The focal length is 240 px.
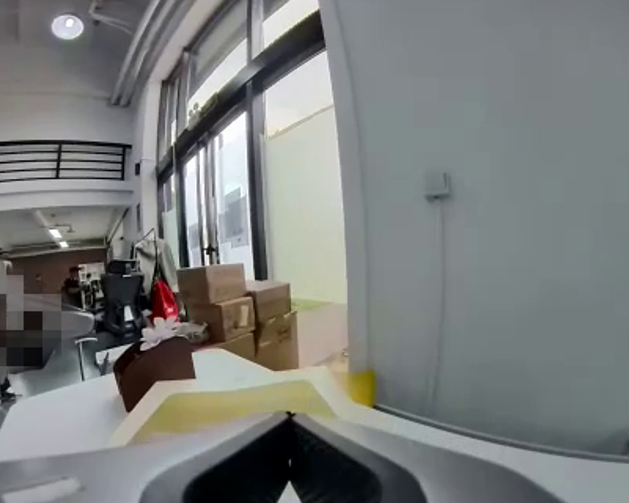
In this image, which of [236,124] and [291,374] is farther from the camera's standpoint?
[236,124]

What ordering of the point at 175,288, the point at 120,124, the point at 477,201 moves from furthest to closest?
the point at 120,124, the point at 175,288, the point at 477,201

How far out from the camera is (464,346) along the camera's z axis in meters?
0.689

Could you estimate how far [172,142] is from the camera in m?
3.023

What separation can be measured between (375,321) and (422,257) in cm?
30.8

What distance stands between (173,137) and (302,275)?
115.91 inches

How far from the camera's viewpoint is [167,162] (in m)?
3.097

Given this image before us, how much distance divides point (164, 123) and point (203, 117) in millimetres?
1958

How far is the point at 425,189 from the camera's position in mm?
798

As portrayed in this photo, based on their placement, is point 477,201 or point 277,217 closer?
point 477,201

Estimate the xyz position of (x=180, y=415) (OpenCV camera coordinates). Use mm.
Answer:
(-205, 245, 272)

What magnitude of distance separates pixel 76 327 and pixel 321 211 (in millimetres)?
1367

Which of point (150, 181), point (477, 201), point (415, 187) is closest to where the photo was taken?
point (477, 201)

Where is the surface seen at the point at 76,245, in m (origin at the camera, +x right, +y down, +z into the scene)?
(-5.291, -0.394, 3.926)

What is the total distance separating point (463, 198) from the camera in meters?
0.720

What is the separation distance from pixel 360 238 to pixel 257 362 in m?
0.778

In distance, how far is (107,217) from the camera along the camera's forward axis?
4.544 meters

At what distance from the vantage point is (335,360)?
4.434ft

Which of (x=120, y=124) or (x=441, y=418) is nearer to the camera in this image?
(x=441, y=418)

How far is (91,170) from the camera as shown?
135.46 inches

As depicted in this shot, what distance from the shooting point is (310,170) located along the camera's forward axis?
5.028 feet

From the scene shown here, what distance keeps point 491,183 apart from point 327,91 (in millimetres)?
1200

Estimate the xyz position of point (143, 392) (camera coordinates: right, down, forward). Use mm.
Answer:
(-316, 249, 323)
